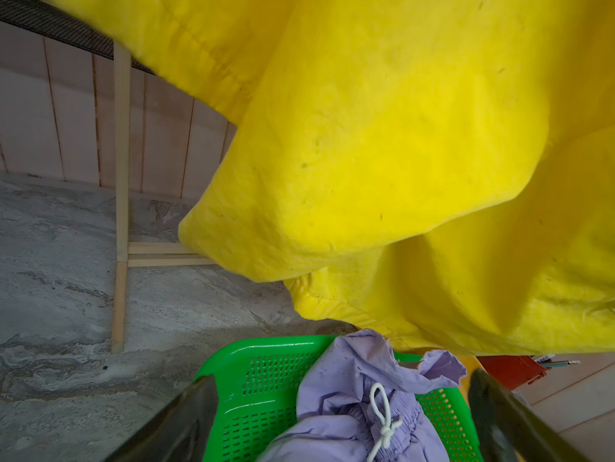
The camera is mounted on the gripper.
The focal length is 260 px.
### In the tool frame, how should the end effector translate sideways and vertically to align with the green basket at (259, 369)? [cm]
left 10 cm, then down 20 cm

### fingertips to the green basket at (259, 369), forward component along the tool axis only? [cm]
16 cm

